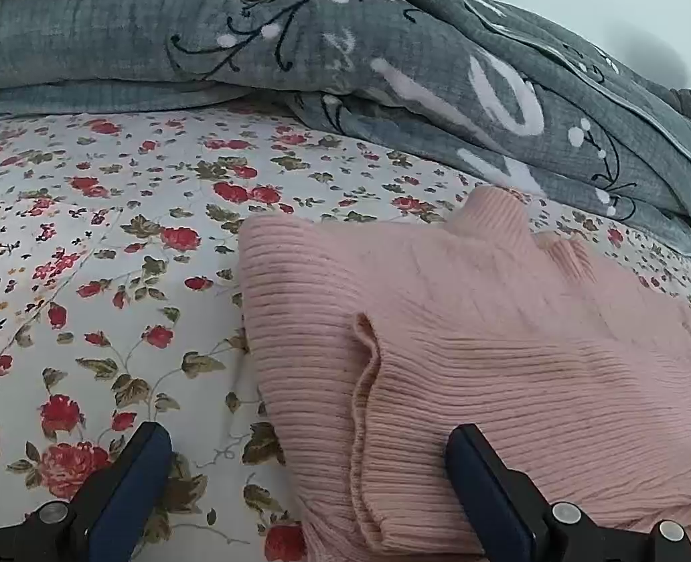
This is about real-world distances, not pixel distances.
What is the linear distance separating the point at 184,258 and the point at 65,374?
80 millimetres

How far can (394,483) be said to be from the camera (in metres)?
0.100

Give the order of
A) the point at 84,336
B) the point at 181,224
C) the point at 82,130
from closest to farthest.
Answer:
1. the point at 84,336
2. the point at 181,224
3. the point at 82,130

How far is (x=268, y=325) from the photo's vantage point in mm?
133

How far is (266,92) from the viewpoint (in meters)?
0.366

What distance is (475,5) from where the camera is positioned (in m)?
0.366

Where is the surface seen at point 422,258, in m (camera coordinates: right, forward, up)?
(0.038, 0.201, 0.011)

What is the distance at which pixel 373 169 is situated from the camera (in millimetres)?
308

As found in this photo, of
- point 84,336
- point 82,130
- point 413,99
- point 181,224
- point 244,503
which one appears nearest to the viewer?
point 244,503

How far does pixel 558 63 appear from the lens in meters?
0.351

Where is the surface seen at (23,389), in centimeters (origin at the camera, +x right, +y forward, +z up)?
(-10.4, 10.1, -3.3)

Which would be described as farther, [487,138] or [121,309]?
[487,138]

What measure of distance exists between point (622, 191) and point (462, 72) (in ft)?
0.905

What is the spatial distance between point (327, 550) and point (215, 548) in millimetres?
30

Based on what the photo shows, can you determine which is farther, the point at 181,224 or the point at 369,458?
the point at 181,224

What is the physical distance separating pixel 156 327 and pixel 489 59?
13.66 inches

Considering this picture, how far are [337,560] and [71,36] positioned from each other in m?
0.392

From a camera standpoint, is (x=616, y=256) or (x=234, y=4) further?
(x=616, y=256)

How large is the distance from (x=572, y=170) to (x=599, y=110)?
0.293 feet

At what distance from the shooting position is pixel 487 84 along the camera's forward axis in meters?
0.320

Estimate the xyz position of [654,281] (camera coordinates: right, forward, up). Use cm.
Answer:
(31.7, 33.5, 0.8)

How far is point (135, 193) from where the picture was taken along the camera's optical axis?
0.211 m

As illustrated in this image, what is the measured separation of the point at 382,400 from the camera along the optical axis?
0.116m
